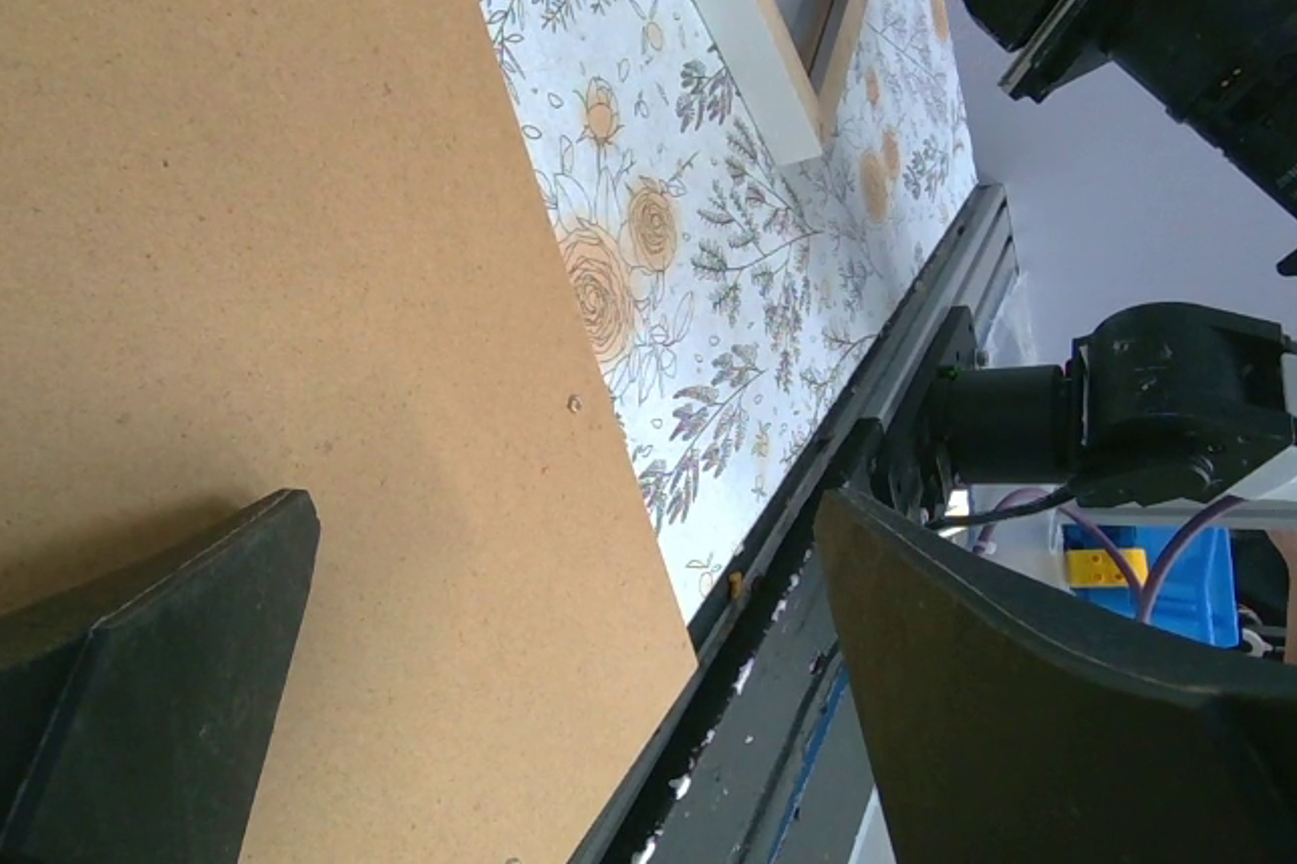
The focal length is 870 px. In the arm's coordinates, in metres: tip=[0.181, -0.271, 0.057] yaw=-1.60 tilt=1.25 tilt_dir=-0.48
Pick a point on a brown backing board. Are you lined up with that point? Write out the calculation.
Brown backing board: pixel (127, 200)
Spot straight below the gripper: (385, 502)
Offset right in the picture ≈ -0.056 m
Offset up in the picture ≈ 0.047 m
Picture right, in the arm's axes = (cos(yaw), sin(yaw)) = (cos(-1.60), sin(-1.60)) = (-0.029, -1.000)
Picture up, in the arm's axes = (-sin(yaw), cos(yaw)) = (1.000, -0.029)
Move = offset right * picture right + offset up * picture up = -0.056 * (-0.029, -1.000) + 0.047 * (1.000, -0.029) = (0.049, 0.055) m
Target = tip + move = (0.181, -0.271) + (0.049, 0.055) = (0.230, -0.216) m
Distance to move = sqrt(0.049^2 + 0.055^2) = 0.074 m
Lined up (within 0.02 m)? 0.074 >= 0.02, so no
